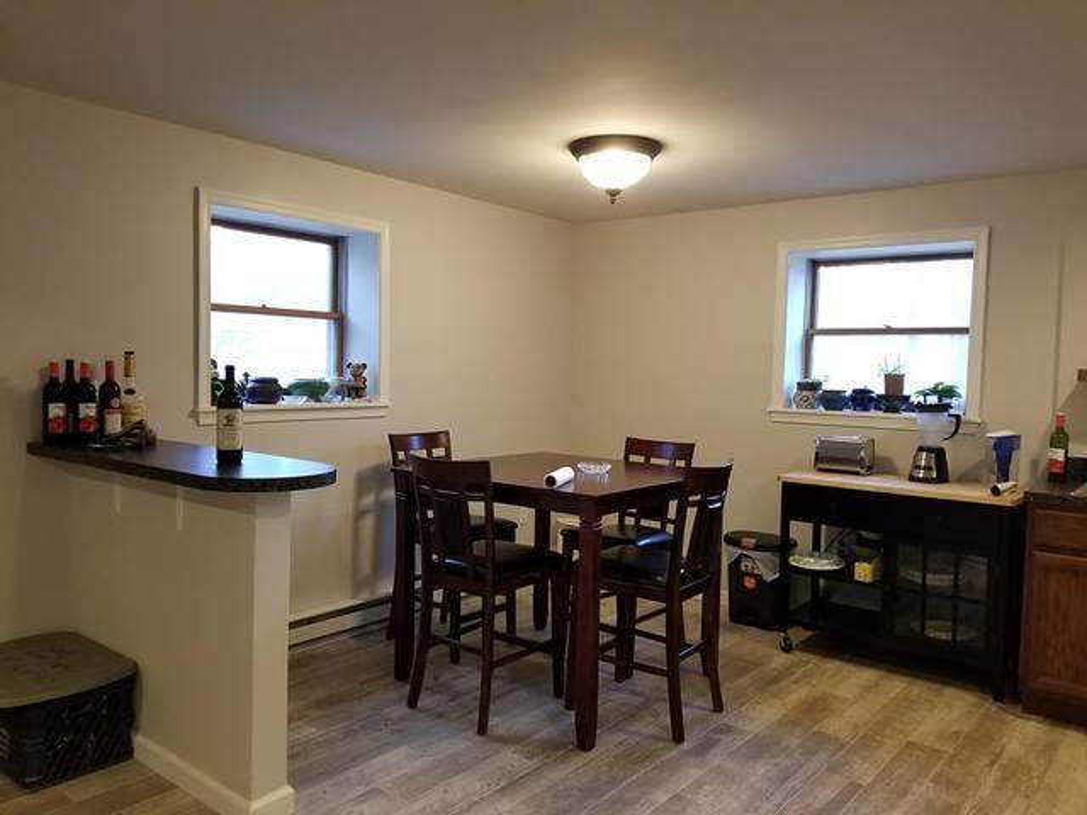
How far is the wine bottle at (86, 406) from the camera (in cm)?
291.8
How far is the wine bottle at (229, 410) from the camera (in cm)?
243.4
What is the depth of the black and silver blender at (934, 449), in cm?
383.6
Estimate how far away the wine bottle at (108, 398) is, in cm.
294.7
